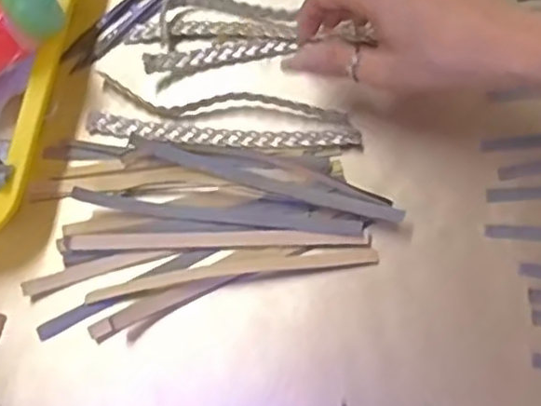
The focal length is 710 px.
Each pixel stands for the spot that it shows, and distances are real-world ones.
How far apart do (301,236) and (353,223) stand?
31 mm

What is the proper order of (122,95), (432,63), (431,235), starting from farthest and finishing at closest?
(122,95), (431,235), (432,63)

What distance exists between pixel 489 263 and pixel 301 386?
0.127 meters

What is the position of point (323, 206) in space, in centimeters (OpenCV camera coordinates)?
(3.1, 0.2, 41.8)

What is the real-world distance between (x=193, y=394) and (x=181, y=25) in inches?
9.43

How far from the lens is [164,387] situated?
395mm

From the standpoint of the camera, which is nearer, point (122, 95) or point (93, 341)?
point (93, 341)

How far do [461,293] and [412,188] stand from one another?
0.068 metres

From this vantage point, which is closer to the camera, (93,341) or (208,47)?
(93,341)

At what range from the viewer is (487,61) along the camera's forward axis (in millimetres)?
366

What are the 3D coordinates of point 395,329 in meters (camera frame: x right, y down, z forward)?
(0.069, 0.070, 0.397)

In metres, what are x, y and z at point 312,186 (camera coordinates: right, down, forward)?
(0.025, -0.010, 0.423)

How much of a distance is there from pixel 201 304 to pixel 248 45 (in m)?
0.175

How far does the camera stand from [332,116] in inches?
17.30

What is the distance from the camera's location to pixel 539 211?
1.358ft

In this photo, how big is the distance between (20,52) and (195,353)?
0.662 ft

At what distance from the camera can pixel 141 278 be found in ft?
1.359

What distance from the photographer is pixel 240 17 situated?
47.3cm

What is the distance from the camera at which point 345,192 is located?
1.368ft

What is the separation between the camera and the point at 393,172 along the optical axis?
1.410 feet

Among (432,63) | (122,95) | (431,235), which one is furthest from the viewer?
(122,95)

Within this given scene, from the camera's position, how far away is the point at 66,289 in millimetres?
417

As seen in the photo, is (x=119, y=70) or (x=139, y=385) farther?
(x=119, y=70)
